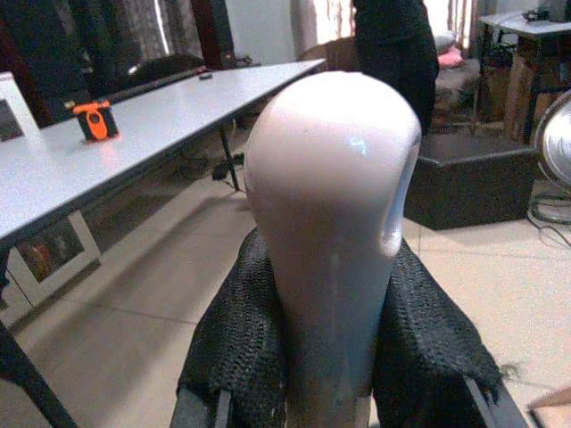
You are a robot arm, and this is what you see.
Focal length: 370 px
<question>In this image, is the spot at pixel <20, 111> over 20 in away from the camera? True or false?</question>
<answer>True.</answer>
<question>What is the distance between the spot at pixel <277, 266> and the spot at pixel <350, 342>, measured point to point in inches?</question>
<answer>0.7 in.</answer>
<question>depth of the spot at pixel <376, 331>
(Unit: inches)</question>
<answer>2.5 in.</answer>
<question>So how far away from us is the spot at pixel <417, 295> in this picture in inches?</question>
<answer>2.4 in.</answer>
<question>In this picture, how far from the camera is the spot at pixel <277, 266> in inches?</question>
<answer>2.4 in.</answer>
